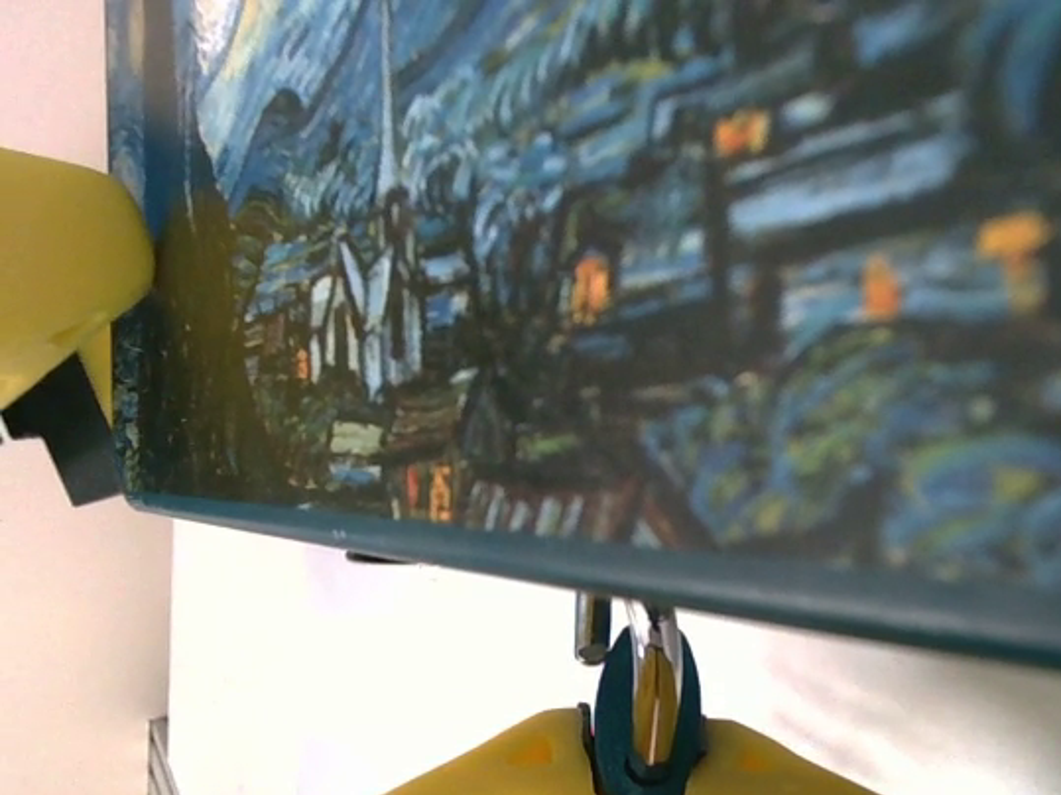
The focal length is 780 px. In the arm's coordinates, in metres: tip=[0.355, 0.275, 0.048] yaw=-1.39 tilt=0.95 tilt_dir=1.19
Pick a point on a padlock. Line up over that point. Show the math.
Padlock: at (638, 719)
Spot straight below the gripper: (830, 689)
Error right in the picture ≈ 0.014 m, after correcting for the viewing angle (in raw pixels, the point is left of the landing spot)
Error up in the picture ≈ 0.009 m, after correcting for the viewing angle (in raw pixels, the point is below the landing spot)
Picture right, in the arm's axes = (cos(yaw), sin(yaw)) = (cos(-1.39), sin(-1.39)) = (0.180, -0.984)
Picture up, in the arm's axes = (-sin(yaw), cos(yaw)) = (0.984, 0.180)
Move = error right * picture right + error up * picture up = 0.014 * (0.180, -0.984) + 0.009 * (0.984, 0.180) = (0.011, -0.012) m
Goal = tip + move = (0.355, 0.275) + (0.011, -0.012) = (0.366, 0.263) m
Length of the move = sqrt(0.011^2 + (-0.012)^2) = 0.016 m
Lined up already (within 0.02 m)? 0.016 < 0.02, so yes
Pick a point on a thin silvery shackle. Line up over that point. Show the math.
Thin silvery shackle: at (664, 638)
Spot straight below the gripper: (830, 689)
Error right in the picture ≈ 0.015 m, after correcting for the viewing angle (in raw pixels, the point is left of the landing spot)
Error up in the picture ≈ 0.018 m
Picture right, in the arm's axes = (cos(yaw), sin(yaw)) = (cos(-1.39), sin(-1.39)) = (0.180, -0.984)
Picture up, in the arm's axes = (-sin(yaw), cos(yaw)) = (0.984, 0.180)
Move = error right * picture right + error up * picture up = 0.015 * (0.180, -0.984) + 0.018 * (0.984, 0.180) = (0.020, -0.012) m
Goal = tip + move = (0.355, 0.275) + (0.020, -0.012) = (0.375, 0.263) m
Length of the move = sqrt(0.020^2 + (-0.012)^2) = 0.023 m
Lined up already (within 0.02 m)? 0.023 >= 0.02, so no
